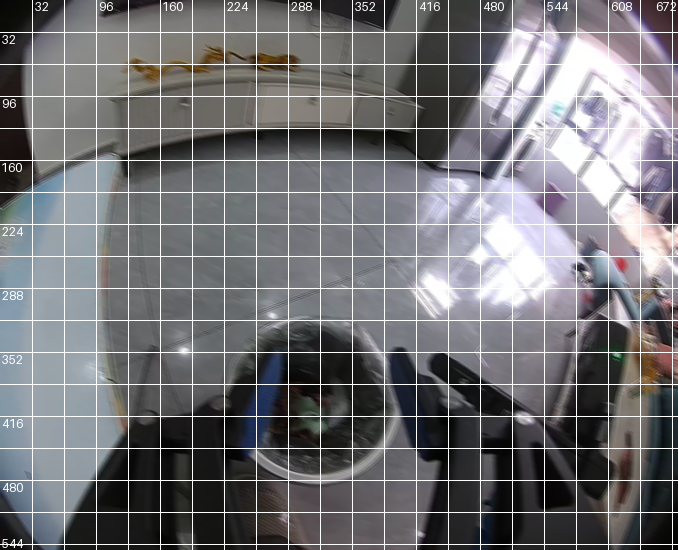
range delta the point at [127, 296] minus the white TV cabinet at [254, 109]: -40.8 cm.
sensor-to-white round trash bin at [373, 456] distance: 29.7 cm.
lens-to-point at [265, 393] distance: 9.2 cm.
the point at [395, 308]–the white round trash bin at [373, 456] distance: 56.2 cm.
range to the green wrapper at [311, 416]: 42.7 cm.
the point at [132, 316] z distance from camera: 54.4 cm.
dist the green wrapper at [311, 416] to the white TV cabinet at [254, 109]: 124.2 cm.
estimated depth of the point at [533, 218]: 200.4 cm.
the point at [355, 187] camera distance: 117.7 cm.
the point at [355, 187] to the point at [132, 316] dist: 105.8 cm.
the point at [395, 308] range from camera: 81.7 cm.
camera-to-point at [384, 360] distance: 38.9 cm.
